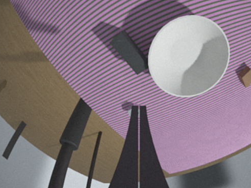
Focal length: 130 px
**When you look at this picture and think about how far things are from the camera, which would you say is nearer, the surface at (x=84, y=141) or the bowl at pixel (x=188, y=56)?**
The surface at (x=84, y=141) and the bowl at pixel (x=188, y=56) differ in depth, and the closer of them is the bowl at pixel (x=188, y=56).

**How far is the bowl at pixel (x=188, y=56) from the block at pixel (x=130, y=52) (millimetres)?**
The distance from the bowl at pixel (x=188, y=56) to the block at pixel (x=130, y=52) is 120 millimetres.

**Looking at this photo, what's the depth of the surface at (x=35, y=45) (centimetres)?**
The camera is separated from the surface at (x=35, y=45) by 118.8 centimetres.

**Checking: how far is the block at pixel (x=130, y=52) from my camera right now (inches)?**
The distance from the camera to the block at pixel (x=130, y=52) is 7.7 inches.

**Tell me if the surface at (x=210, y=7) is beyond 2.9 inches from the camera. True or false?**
true

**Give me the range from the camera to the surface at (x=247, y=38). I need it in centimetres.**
The surface at (x=247, y=38) lies at roughly 16.5 centimetres from the camera.

